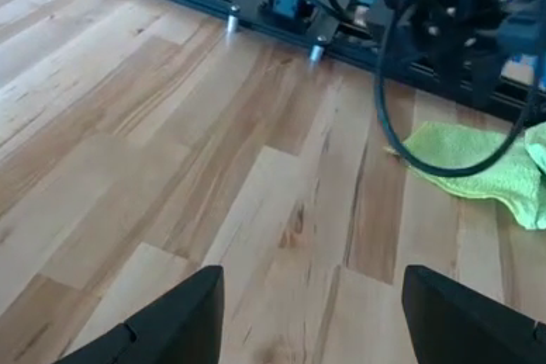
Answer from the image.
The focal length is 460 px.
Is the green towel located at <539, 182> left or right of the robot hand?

right

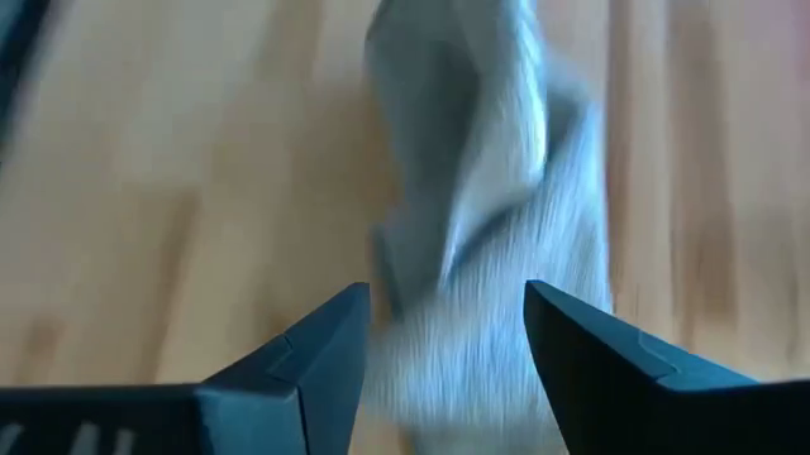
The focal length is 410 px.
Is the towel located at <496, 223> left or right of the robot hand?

right

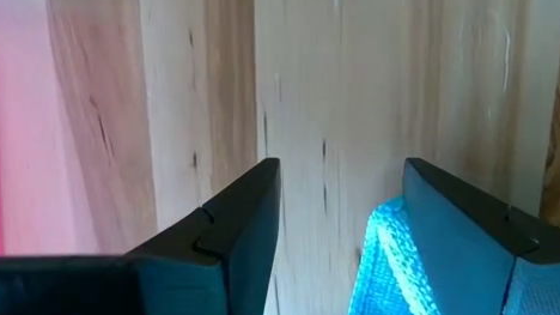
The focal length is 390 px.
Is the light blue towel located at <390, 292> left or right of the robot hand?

right

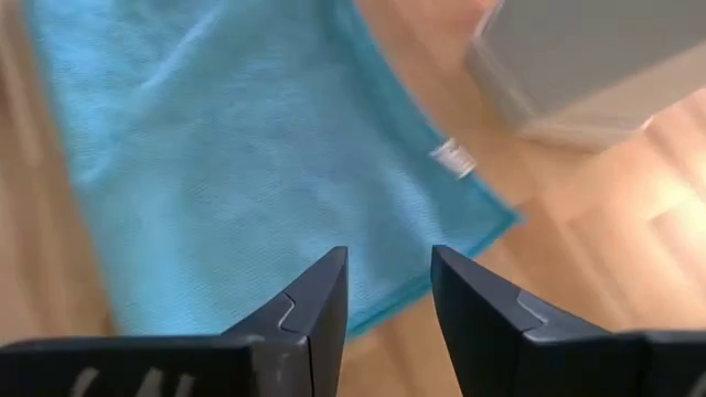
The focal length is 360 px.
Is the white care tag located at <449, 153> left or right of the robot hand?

right

